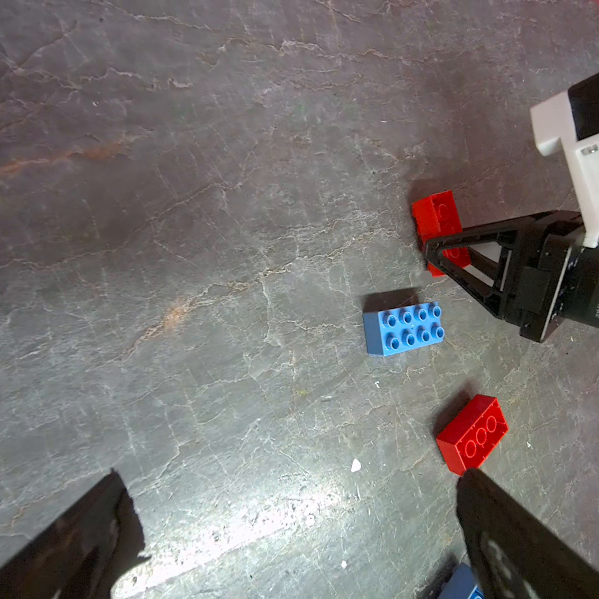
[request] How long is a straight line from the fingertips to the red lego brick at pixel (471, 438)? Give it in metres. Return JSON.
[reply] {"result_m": 0.248}
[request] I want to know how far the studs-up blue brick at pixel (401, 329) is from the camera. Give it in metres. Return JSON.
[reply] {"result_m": 0.260}
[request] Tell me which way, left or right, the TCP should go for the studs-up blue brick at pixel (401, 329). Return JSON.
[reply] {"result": "right"}
